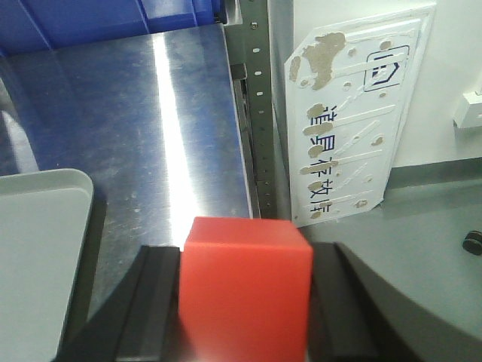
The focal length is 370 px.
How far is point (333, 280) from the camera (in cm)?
9.4
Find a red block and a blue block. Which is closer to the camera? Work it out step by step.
Red block: at (246, 268), depth ≈ 9.0 cm
Blue block: at (72, 22), depth ≈ 49.6 cm
Depths: 9.0 < 49.6
Closer to the camera: red block
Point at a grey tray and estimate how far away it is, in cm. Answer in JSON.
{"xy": [44, 205], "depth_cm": 33.1}
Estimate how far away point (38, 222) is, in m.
0.319
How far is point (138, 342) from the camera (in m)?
0.074
